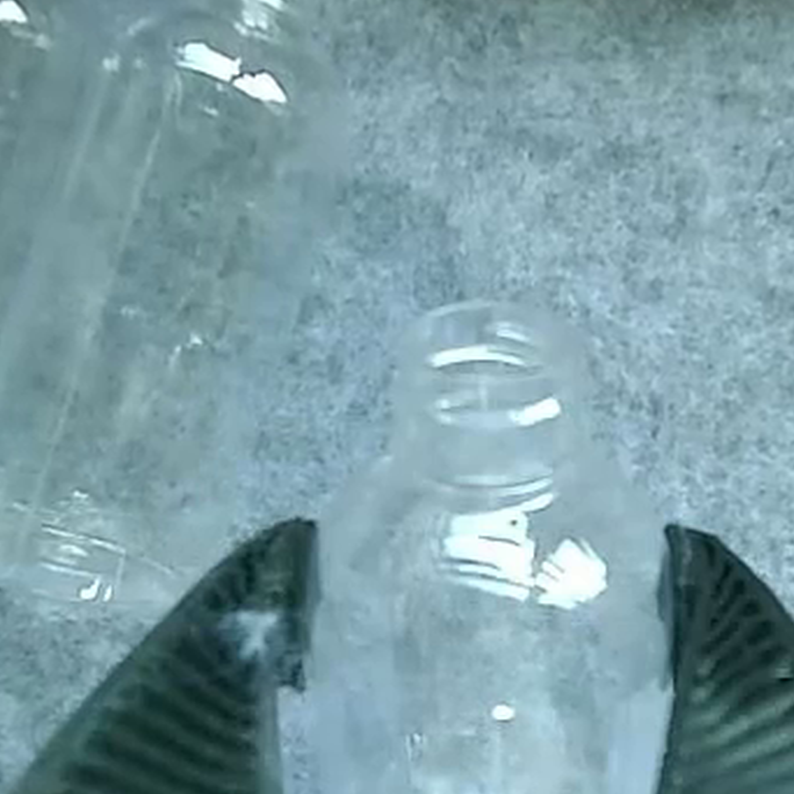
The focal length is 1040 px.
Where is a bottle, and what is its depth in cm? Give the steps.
Pixel: (103, 467)
Edge pixels: (54, 220), (296, 301)
Apparent span = sqrt((296 - 54)**2 + (301 - 220)**2) = 255 px
True span ~ 4.6 cm
Depth = focal length * true span / apparent span = 1040 * 4.6 / 255 = 18.8 cm
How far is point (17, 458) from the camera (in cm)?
18.9
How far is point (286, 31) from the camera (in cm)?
19.3
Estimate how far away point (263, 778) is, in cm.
9.0
